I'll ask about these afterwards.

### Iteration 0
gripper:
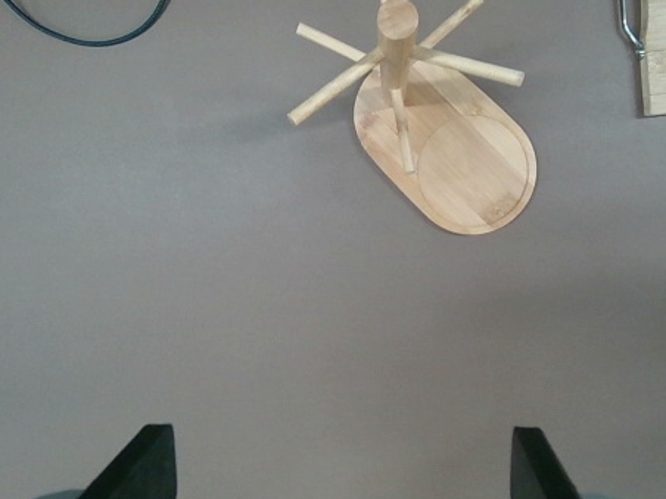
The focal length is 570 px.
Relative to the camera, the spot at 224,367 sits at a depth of 26.1 in.

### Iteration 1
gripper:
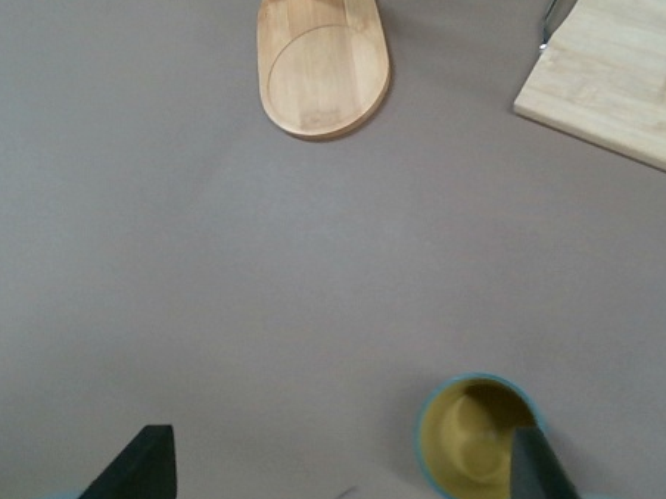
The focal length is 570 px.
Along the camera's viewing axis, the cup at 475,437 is 16.7 in out.
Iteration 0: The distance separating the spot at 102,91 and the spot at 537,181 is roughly 19.2 in.
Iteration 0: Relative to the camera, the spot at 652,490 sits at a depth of 24.8 in.

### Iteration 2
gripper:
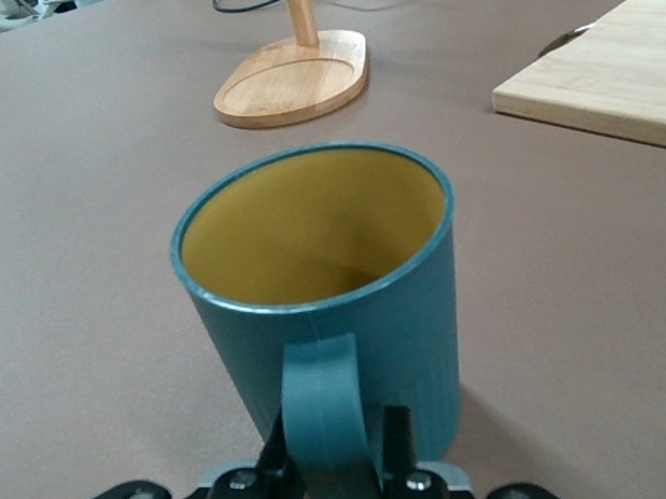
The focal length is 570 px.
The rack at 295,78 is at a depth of 20.8 in.
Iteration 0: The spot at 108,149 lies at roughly 25.6 in from the camera.
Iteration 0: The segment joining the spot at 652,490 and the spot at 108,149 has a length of 28.7 in.
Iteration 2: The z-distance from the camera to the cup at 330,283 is 8.5 in.
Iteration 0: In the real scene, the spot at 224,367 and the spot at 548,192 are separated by 16.3 in, point to point.
